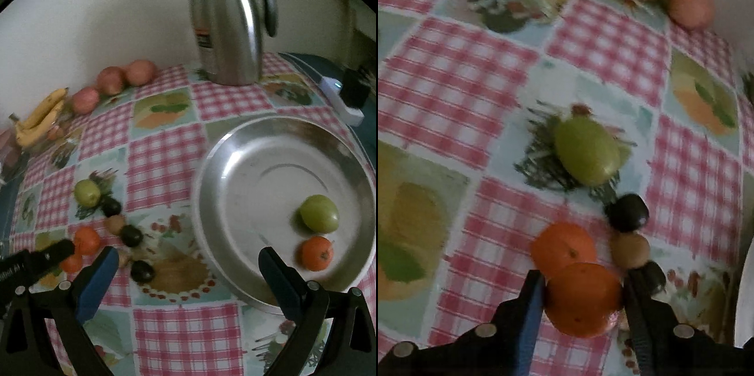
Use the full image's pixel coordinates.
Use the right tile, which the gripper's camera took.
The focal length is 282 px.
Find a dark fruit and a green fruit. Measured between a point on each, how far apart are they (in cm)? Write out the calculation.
Dark fruit: pixel (628, 211), depth ≈ 19.2 cm
Green fruit: pixel (585, 151), depth ≈ 17.8 cm
Difference in the image plane ≈ 4.8 cm
Depth difference = 19.2 − 17.8 = 1.4 cm
Distance = √(difference in the image plane² + depth difference²) = √(4.8² + 1.4²) = 5.0 cm
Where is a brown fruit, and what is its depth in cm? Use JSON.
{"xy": [630, 250], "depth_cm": 18.5}
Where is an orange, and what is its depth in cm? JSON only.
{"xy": [583, 304], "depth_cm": 10.6}
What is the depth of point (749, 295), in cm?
24.4
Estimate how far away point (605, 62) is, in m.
0.243
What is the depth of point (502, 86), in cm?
20.2
